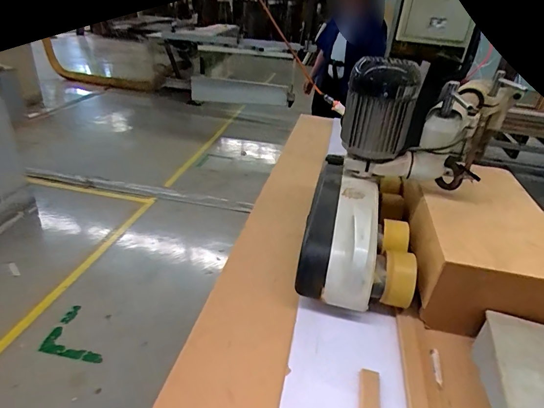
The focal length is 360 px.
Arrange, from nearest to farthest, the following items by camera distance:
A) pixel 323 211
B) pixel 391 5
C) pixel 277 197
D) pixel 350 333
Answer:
pixel 350 333
pixel 323 211
pixel 277 197
pixel 391 5

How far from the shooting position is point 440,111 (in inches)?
30.87

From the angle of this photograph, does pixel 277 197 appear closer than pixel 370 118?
No

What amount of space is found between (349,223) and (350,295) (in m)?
0.15

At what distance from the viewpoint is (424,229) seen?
868 mm

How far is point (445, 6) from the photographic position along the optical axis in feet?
5.56

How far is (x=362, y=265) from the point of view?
0.68 meters

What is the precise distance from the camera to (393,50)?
1.94m

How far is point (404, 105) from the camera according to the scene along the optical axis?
798 mm

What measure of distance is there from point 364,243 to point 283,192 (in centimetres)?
57.0

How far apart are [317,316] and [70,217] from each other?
7.617 ft

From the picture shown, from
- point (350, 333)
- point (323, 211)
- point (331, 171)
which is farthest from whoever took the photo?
point (331, 171)

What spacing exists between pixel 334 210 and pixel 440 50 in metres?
1.52

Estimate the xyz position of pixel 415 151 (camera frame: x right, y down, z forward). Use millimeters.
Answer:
(323, -118, 812)

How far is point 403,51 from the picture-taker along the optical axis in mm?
1901

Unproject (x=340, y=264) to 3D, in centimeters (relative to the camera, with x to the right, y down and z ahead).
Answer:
(13.3, 11.7, 69.9)

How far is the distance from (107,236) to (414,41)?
7.572 feet

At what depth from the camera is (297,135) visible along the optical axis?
4.891ft

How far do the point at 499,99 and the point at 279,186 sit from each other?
2.330 ft

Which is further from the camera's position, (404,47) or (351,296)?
(404,47)

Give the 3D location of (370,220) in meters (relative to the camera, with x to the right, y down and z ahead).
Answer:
(0.207, 0.035, 0.760)

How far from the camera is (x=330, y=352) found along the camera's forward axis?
668 mm

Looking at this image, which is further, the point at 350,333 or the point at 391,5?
the point at 391,5
